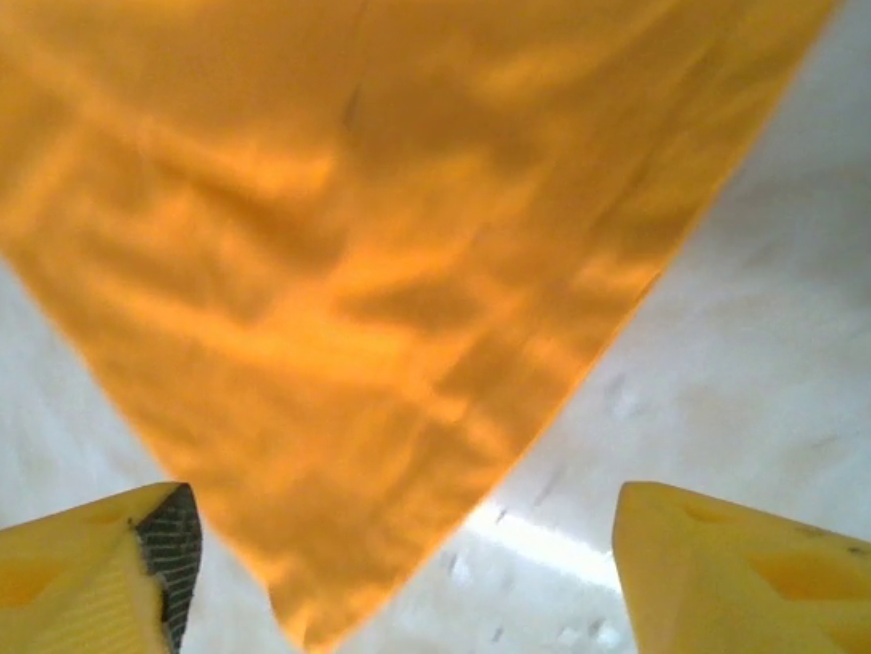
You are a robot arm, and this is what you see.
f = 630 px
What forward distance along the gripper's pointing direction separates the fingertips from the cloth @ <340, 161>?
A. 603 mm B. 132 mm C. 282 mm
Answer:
B. 132 mm
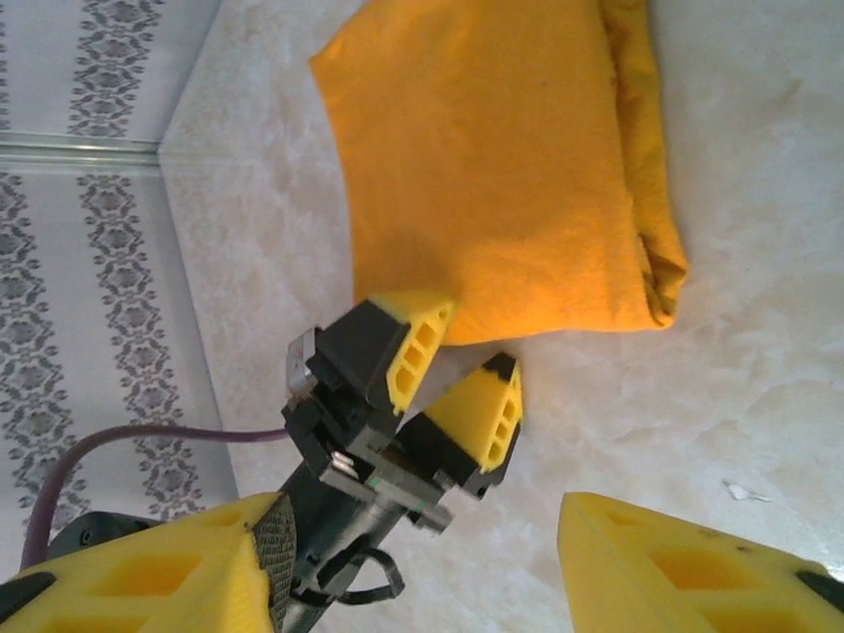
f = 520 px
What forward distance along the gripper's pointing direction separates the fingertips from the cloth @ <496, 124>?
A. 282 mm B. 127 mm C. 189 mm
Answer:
C. 189 mm
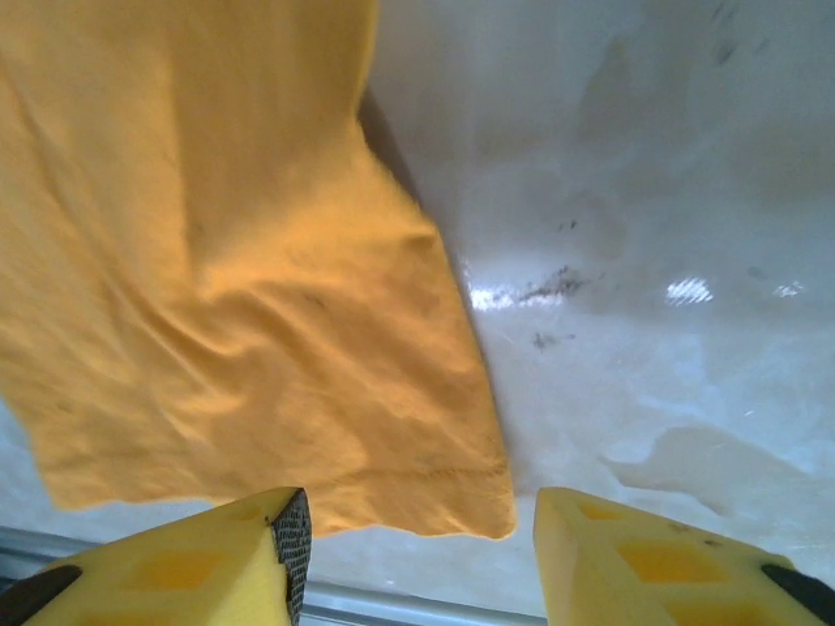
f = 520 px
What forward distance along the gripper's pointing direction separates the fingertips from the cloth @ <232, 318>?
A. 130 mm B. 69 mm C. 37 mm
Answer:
B. 69 mm
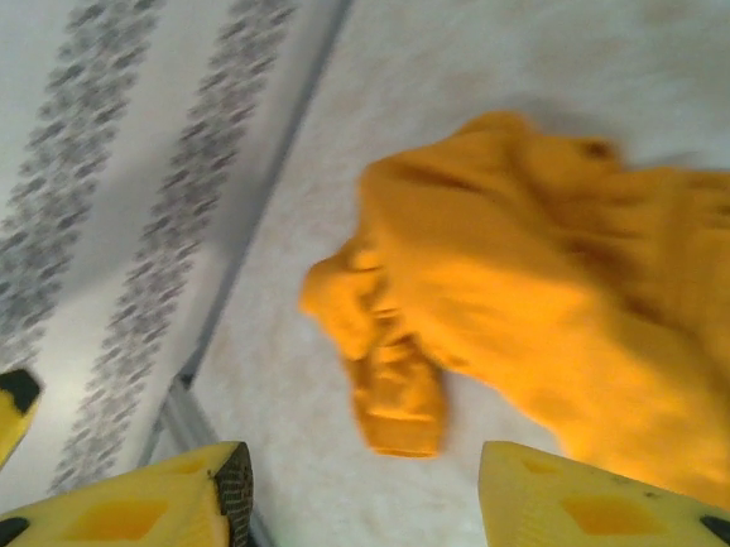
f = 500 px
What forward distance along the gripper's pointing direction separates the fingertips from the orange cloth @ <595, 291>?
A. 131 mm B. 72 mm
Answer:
A. 131 mm
